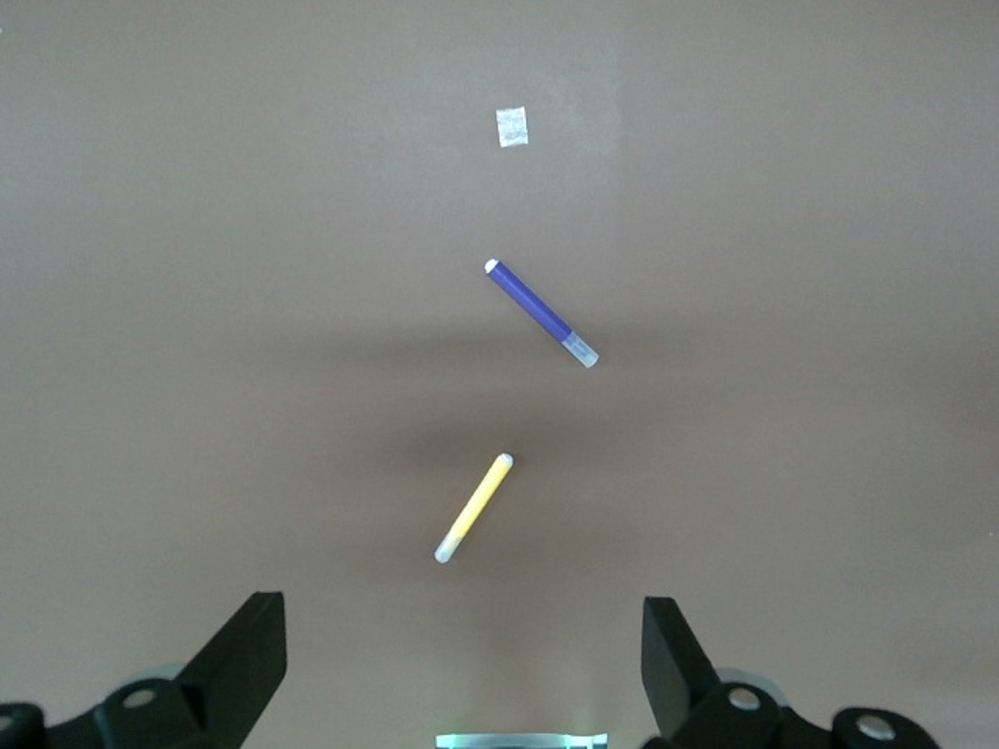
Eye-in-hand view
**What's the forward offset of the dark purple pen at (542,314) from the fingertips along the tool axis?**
38.7 cm along the approach axis.

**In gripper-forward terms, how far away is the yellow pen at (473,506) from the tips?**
Estimated 42.2 cm.

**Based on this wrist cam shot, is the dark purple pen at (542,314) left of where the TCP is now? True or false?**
false

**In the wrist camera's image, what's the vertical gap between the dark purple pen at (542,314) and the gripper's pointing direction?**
Should be 8.8 cm up.

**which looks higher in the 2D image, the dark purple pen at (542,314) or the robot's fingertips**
The dark purple pen at (542,314) is higher in the 2D image.

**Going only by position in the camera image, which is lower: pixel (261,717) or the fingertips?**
Pixel (261,717) is lower in the camera image.

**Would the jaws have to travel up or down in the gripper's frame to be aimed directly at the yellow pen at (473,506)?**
Move the gripper down.

